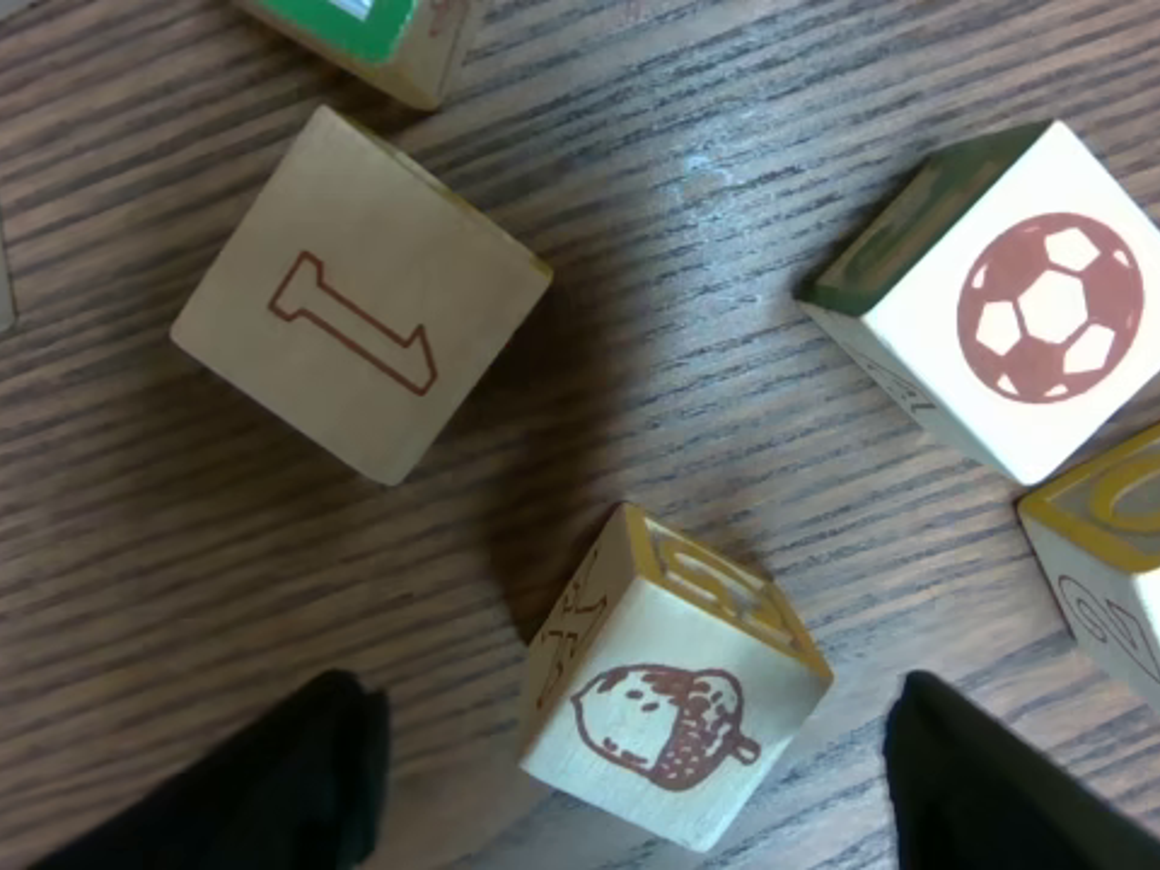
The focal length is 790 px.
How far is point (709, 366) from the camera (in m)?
0.119
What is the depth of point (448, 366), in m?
0.088
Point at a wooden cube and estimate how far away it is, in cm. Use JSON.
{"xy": [1011, 298], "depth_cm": 8.8}
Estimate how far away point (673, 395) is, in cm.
12.0
